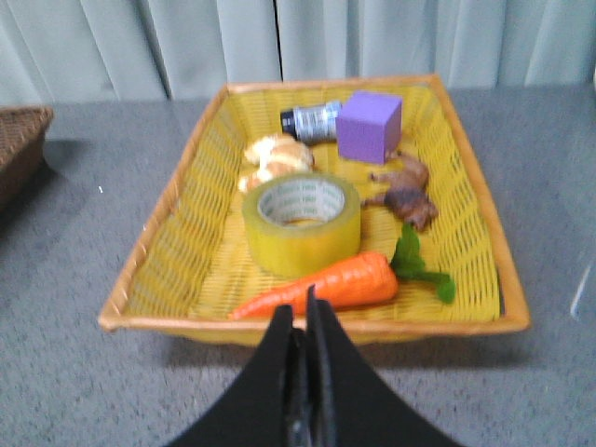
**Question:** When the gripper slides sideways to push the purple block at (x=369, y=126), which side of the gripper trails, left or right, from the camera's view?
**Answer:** left

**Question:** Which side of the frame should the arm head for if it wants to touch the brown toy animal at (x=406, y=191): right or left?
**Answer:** right

